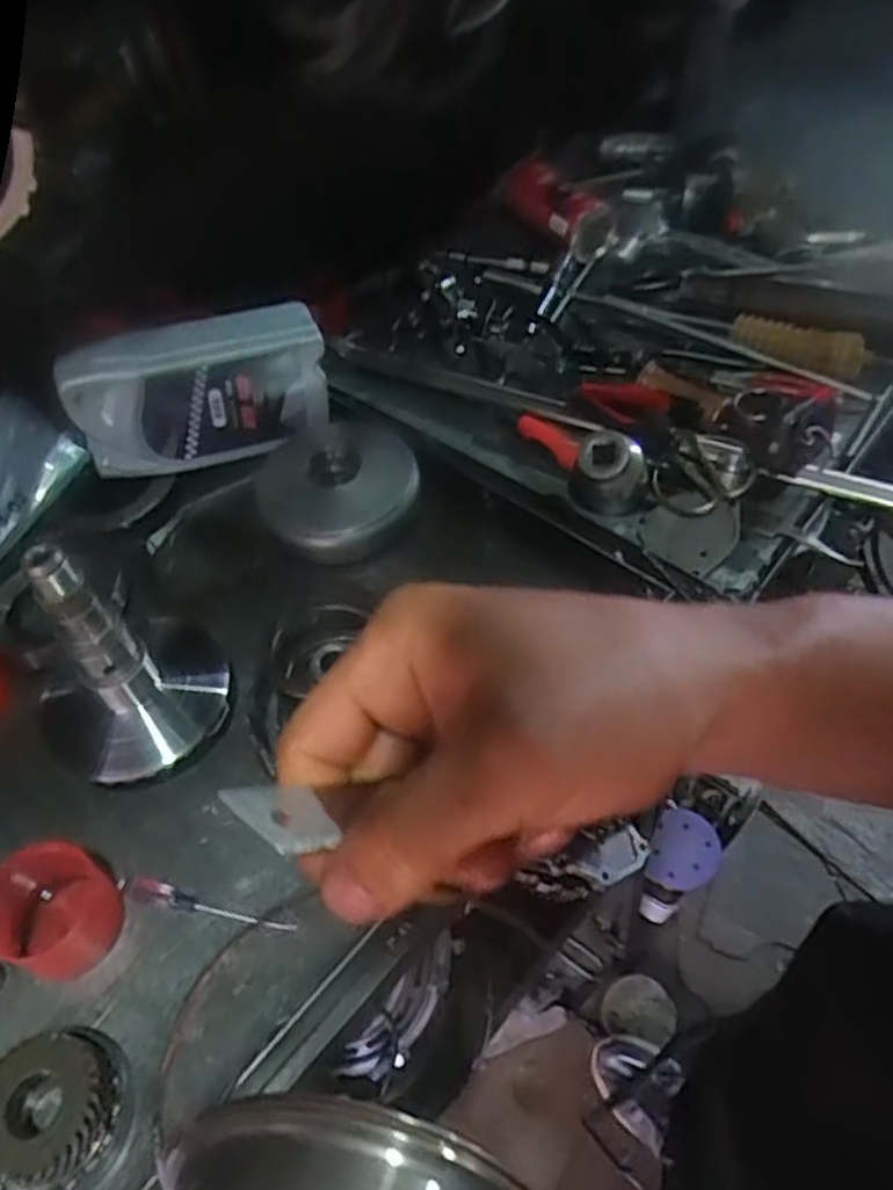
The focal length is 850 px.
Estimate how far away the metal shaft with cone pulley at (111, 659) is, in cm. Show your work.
Edges: (69, 555), (69, 764)
Actual size ~ 13.5 cm
Apparent size = 764 - 555 = 209 px
Distance = focal length * actual size / apparent size = 850 * 13.5 / 209 = 54.9 cm
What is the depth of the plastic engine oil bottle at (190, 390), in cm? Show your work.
Edges: (59, 400), (324, 351)
Actual size ~ 23.1 cm
Apparent size = sqrt((324 - 59)**2 + (400 - 351)**2) = 269 px
Distance = focal length * actual size / apparent size = 850 * 23.1 / 269 = 73.0 cm
